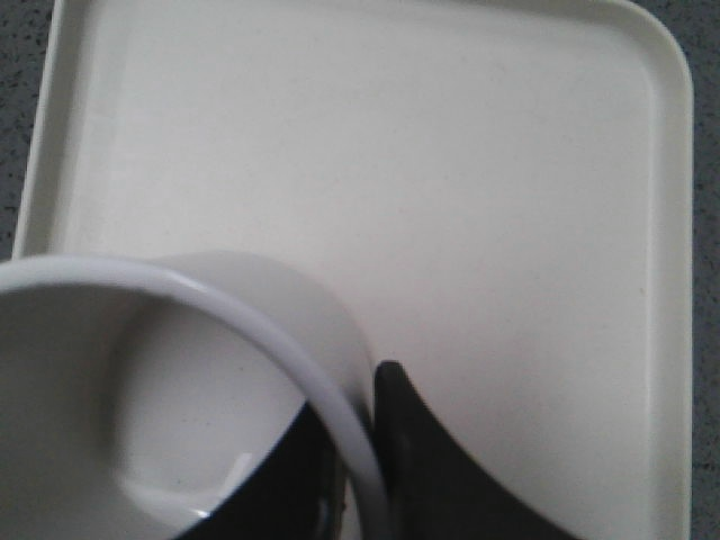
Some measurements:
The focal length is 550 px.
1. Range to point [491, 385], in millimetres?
about 193 millimetres
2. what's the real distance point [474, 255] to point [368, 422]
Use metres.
about 0.11 metres
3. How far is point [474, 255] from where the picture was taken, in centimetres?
about 20 centimetres
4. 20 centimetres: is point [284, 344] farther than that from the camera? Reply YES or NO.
NO
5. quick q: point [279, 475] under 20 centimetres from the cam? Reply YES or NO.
YES
